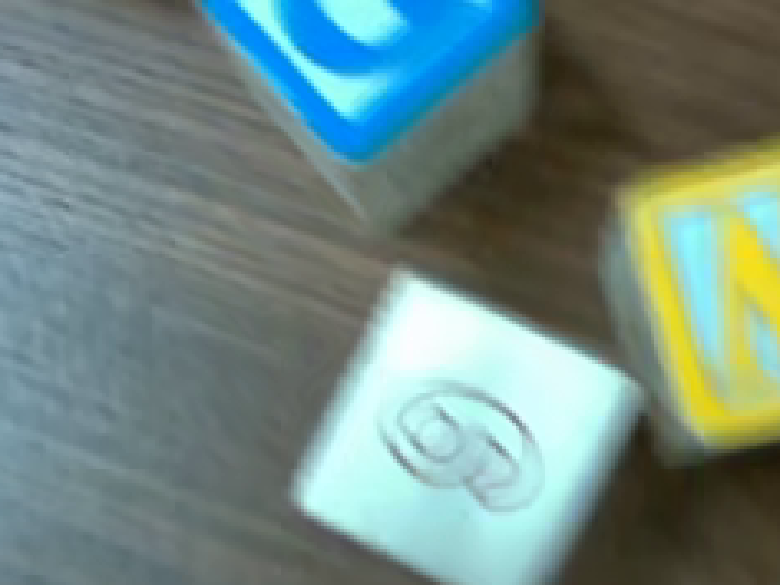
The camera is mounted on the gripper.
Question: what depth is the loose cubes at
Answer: about 12.2 cm

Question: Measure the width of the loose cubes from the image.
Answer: about 3.2 cm

